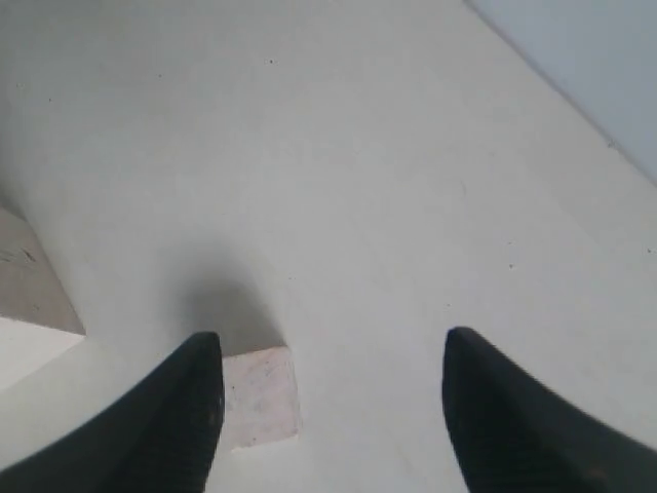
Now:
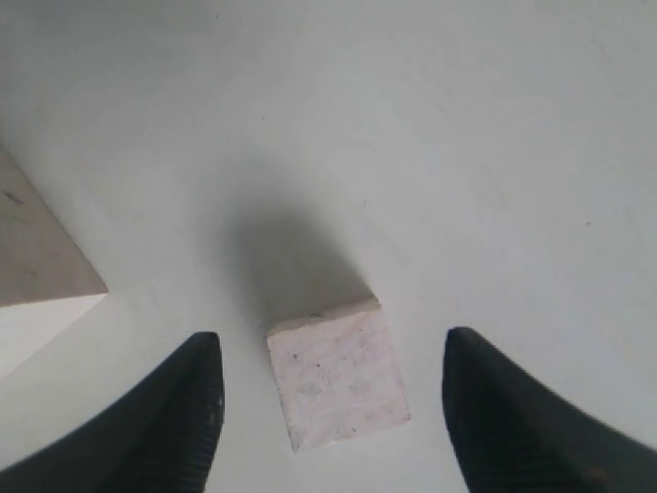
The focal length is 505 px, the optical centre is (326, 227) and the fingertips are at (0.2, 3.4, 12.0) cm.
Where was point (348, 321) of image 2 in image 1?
[259, 355]
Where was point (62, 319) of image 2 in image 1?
[51, 349]
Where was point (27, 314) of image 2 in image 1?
[27, 333]
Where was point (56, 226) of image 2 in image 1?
[55, 281]
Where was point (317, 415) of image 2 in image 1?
[228, 426]
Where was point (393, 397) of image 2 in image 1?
[285, 415]
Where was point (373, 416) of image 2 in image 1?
[269, 429]
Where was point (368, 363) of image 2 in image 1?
[269, 388]
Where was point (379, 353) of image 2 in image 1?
[278, 381]
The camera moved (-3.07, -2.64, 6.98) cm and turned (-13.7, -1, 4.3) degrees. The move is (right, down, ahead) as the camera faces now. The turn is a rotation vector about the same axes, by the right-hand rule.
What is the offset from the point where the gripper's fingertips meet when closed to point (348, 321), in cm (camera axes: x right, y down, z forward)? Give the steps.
Match in image 1: (259, 355)
Lens distortion: small
Without the rotation = (259, 355) rotated by (13.7, 1, -4.3) degrees = (275, 236)
Parallax in y = 236 - 321 = -85 px
Pixels from centre = 236 - 227 = 9 px
Depth = (focal length * move down - pixels from centre * move ahead) / parallax = (505 * (-2.64) - 9 * 6.98) / (-85) = (-1333.2 - 62.82) / (-85) = -1396.02 / (-85) = 16.4 cm
Right of the camera = (x - centre x) * depth / focal length = (348 - 326) * 16.4 / 505 = 0.7 cm
Down from the camera = (y - centre y) * depth / focal length = (321 - 227) * 16.4 / 505 = 3.1 cm
Offset = (right, down, depth) - fingertips = (0.7, 3.1, 16.4) - (0.2, 3.4, 12.0) = (0.5, -0.3, 4.4) cm
Would closing now pinch that exact spot? no
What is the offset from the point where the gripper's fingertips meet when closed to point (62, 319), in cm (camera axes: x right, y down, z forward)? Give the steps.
Match in image 1: (51, 349)
Lens distortion: small
Without the rotation = (51, 349) rotated by (13.7, 1, -4.3) degrees = (76, 244)
Parallax in y = 244 - 319 = -75 px
Pixels from centre = 244 - 227 = 17 px
Depth = (focal length * move down - pixels from centre * move ahead) / parallax = (505 * (-2.64) - 17 * 6.98) / (-75) = (-1333.2 - 118.66) / (-75) = -1451.86 / (-75) = 19.4 cm
Right of the camera = (x - centre x) * depth / focal length = (62 - 326) * 19.4 / 505 = -10.1 cm
Down from the camera = (y - centre y) * depth / focal length = (319 - 227) * 19.4 / 505 = 3.5 cm
Offset = (right, down, depth) - fingertips = (-10.1, 3.5, 19.4) - (0.2, 3.4, 12.0) = (-10.3, 0.1, 7.4) cm
Would closing now pinch that exact spot? no
